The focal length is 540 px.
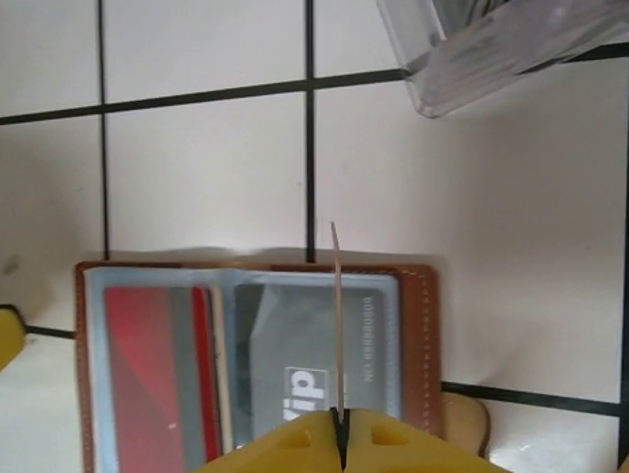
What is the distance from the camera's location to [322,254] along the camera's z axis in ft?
0.614

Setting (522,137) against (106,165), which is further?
(106,165)

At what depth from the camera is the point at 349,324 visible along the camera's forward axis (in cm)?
17.1

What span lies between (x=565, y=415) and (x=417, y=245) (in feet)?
0.218

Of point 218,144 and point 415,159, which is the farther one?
point 218,144

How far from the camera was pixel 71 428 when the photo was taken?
25.1 centimetres

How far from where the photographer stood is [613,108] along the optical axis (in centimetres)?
14.4

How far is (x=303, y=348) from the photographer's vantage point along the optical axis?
0.178 metres

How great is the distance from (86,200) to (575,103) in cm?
19.7

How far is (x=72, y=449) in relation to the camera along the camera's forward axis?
25.1 cm

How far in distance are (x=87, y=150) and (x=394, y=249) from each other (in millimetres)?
146

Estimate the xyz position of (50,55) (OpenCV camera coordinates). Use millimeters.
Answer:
(-119, -82, 245)

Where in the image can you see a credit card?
[338,321]

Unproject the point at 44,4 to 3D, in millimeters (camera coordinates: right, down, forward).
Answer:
(-122, -104, 246)

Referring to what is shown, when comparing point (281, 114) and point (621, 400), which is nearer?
point (621, 400)

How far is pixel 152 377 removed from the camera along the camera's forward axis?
0.683ft

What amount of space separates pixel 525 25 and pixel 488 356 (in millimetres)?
95

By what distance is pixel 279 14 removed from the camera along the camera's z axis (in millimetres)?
191
